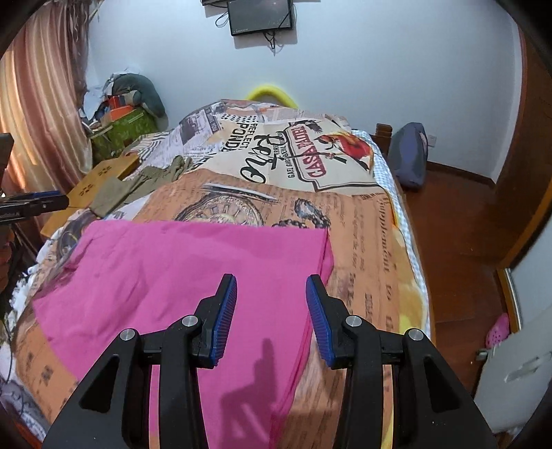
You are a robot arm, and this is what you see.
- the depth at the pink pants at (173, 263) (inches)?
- Approx. 8.9 in.
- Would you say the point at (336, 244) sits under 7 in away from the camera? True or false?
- False.
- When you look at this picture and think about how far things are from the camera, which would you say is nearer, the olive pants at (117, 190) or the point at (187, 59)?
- The olive pants at (117, 190).
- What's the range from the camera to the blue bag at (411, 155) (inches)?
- Approx. 42.3 in.
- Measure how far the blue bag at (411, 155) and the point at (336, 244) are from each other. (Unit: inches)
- Approx. 48.5 in.
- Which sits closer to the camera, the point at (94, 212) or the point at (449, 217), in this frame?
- The point at (94, 212).
